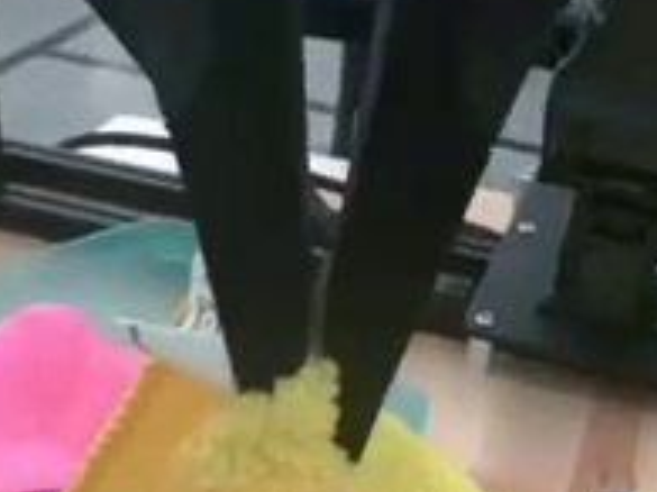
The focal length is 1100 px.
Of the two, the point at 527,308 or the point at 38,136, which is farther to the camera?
the point at 38,136

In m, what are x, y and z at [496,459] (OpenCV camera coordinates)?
(0.074, 0.094, 0.473)

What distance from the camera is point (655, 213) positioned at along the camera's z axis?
50.8 cm

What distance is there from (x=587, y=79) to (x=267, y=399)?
0.383 meters

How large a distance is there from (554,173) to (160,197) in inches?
9.01

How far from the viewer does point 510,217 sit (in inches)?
25.76

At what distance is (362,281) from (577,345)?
1.432ft

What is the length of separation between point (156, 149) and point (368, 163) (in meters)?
0.617

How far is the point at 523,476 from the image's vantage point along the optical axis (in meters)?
0.462

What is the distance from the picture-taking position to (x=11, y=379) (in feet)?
1.301

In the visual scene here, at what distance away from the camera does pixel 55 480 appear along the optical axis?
353mm

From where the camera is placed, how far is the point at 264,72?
3.61 inches

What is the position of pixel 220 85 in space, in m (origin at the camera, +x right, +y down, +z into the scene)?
(-0.009, -0.013, 0.093)

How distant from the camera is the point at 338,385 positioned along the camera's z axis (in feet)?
0.336

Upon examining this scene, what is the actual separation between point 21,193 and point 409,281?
1.842ft

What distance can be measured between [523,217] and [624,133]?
0.152m

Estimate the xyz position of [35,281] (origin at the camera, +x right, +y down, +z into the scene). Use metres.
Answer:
(-0.127, 0.016, 0.481)

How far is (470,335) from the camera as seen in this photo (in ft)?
1.724

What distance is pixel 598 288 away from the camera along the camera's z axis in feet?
1.732
